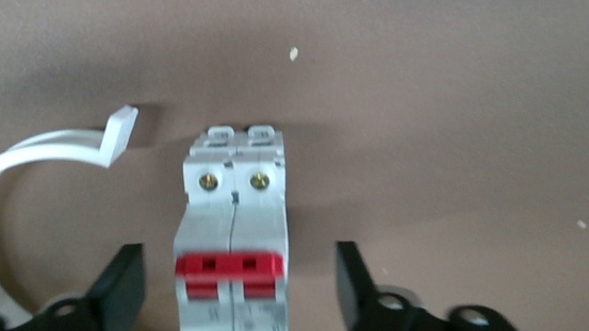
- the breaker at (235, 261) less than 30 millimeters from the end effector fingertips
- No
